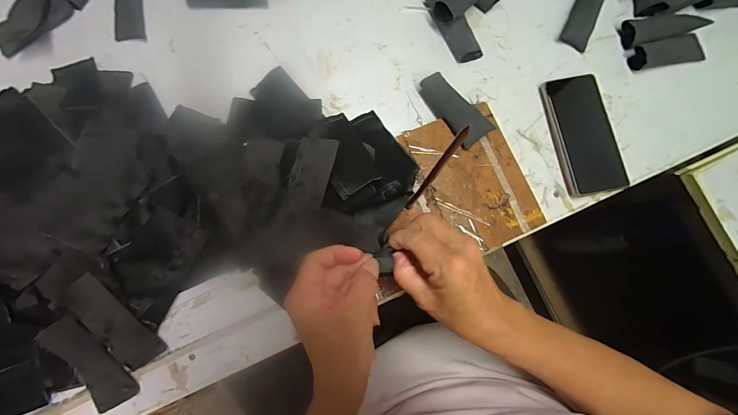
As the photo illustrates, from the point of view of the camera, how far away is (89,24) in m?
0.418

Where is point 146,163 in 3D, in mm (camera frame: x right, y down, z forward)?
(-261, -52, 365)

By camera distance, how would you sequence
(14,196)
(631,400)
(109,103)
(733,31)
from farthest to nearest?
(733,31), (109,103), (14,196), (631,400)

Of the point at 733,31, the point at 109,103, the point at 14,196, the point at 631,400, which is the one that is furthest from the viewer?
the point at 733,31

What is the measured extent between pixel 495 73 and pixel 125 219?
0.502 m

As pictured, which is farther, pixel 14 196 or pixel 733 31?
pixel 733 31

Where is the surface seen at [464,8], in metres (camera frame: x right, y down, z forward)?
(0.129, -0.270, 0.421)

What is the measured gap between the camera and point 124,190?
1.156 feet

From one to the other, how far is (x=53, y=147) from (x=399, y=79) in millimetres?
413

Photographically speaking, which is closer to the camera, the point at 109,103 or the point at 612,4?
the point at 109,103

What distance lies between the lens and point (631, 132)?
0.422m

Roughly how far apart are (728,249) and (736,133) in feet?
0.531

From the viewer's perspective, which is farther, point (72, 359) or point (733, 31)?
point (733, 31)

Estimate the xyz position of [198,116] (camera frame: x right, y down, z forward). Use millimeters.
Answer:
(-220, -118, 401)

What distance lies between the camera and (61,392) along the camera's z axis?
35.3cm

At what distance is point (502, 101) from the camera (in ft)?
1.394

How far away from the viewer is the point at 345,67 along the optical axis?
0.424 meters

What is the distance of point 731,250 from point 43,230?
0.817m

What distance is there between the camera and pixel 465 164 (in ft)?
1.304

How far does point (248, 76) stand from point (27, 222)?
288 millimetres

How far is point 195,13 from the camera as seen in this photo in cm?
42.5

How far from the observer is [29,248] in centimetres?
32.4

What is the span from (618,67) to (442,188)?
1.022 ft
